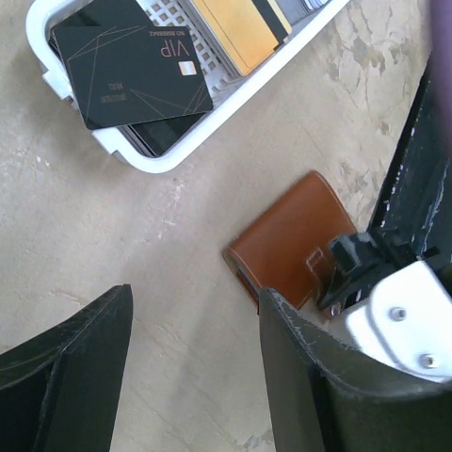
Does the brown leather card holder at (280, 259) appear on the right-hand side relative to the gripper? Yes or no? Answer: yes
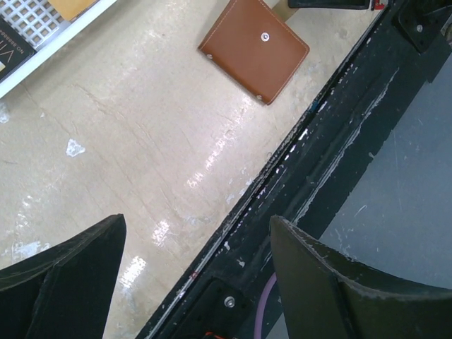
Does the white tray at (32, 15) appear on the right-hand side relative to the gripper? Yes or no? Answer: no
